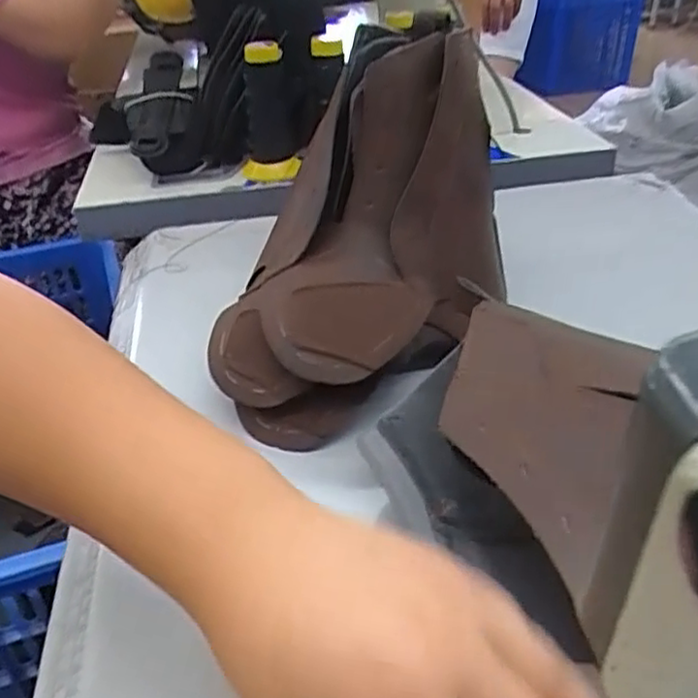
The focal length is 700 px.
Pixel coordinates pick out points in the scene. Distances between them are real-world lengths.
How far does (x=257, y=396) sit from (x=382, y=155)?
0.20m

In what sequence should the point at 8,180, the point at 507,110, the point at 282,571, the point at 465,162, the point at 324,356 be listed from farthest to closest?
the point at 8,180
the point at 507,110
the point at 465,162
the point at 324,356
the point at 282,571

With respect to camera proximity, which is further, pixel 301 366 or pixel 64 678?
pixel 301 366

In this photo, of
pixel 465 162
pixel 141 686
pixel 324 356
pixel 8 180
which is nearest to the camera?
pixel 141 686

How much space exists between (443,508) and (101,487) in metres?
0.15

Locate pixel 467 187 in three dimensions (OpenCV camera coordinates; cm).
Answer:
(7.3, -10.0, 43.2)

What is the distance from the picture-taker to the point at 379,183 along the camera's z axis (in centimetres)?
50.5

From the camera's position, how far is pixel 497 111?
828 mm

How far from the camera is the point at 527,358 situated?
317 mm

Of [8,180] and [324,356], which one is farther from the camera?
[8,180]

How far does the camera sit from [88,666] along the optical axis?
308 mm

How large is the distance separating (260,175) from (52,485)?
453 mm

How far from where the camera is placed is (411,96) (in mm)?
448

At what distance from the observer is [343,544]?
23.5 centimetres

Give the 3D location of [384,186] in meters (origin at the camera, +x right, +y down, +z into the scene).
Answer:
(0.026, -0.117, 0.505)

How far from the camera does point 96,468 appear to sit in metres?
0.26

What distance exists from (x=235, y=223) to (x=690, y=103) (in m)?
1.65

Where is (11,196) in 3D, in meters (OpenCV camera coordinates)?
(-0.490, -0.221, 1.014)

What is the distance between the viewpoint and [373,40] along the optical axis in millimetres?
492

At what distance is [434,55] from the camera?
0.45m

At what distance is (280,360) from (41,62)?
704 mm

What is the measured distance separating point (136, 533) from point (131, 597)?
92mm

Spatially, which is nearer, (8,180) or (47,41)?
(47,41)
